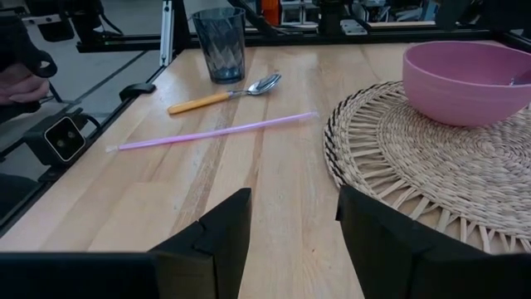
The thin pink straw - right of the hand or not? no
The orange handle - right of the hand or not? no
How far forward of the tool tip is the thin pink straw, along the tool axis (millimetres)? 240mm
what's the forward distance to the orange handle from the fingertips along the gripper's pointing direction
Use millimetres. 323mm
